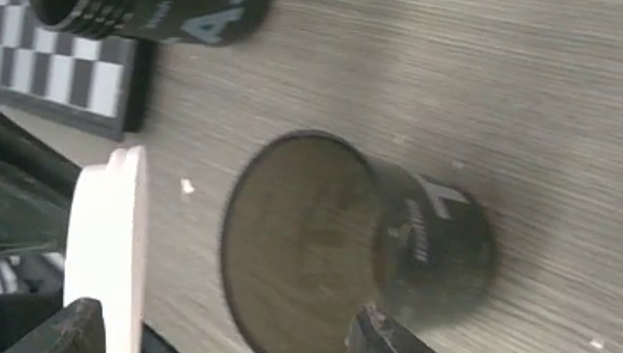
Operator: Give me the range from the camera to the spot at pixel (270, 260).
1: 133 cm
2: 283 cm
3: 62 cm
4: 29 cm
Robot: 4
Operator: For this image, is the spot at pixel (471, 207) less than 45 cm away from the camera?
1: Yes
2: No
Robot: 1
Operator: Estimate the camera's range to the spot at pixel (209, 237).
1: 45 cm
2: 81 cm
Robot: 1
